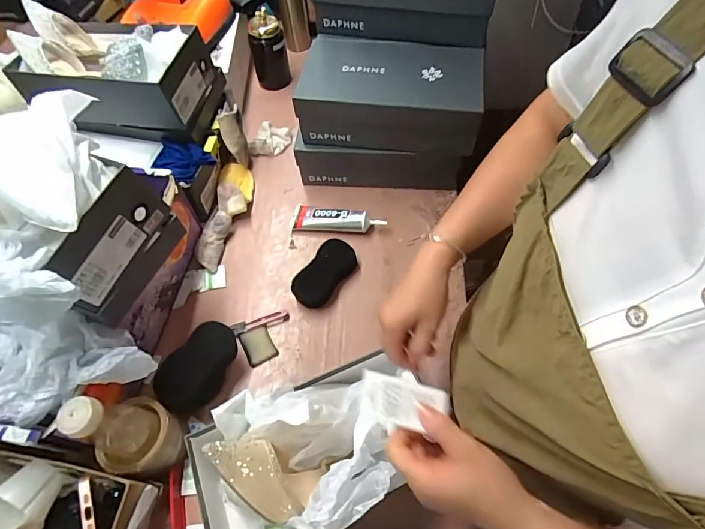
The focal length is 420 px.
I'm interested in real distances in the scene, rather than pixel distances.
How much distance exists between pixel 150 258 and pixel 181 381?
0.17 meters

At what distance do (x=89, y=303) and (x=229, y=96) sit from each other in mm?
543

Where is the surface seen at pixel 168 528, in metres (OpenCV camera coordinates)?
(-0.228, 0.326, 0.519)

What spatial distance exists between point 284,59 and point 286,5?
16.2cm

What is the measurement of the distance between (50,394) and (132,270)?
0.17 meters

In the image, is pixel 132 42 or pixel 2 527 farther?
pixel 132 42

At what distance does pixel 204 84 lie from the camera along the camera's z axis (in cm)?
73.9

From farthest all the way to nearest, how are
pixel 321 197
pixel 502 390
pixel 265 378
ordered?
pixel 321 197, pixel 265 378, pixel 502 390

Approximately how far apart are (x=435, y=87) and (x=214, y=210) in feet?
1.47

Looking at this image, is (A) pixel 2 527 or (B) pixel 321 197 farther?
(B) pixel 321 197

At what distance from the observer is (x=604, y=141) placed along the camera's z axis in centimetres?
24.7

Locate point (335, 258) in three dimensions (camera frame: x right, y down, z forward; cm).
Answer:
(-2.9, -1.0, 70.7)

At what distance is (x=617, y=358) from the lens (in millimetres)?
239

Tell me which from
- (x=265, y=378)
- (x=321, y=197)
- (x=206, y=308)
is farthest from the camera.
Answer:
(x=321, y=197)

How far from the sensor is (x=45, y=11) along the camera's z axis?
703mm

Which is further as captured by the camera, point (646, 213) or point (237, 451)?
point (237, 451)

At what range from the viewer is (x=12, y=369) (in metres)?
0.52

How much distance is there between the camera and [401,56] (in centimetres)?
71.2

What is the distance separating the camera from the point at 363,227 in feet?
2.45

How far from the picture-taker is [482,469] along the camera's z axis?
34.0cm

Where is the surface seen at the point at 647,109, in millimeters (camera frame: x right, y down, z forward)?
(160, -84, 228)

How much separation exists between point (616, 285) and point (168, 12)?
951mm

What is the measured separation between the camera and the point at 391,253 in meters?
0.74
